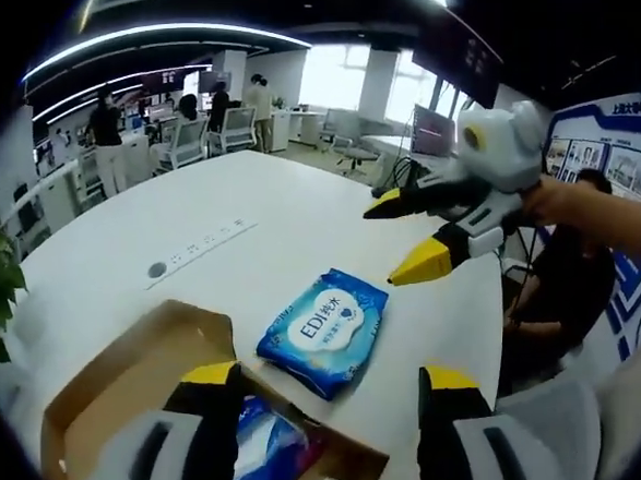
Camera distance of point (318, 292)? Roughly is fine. 31 centimeters
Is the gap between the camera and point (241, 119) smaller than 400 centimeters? Yes
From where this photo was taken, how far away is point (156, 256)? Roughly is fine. 38 centimeters
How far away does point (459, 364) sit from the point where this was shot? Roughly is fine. 26 centimeters
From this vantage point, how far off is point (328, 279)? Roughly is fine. 34 centimeters
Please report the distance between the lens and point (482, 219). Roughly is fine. 13 centimeters
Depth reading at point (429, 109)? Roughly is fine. 81 centimeters
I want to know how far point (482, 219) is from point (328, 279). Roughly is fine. 24 centimeters
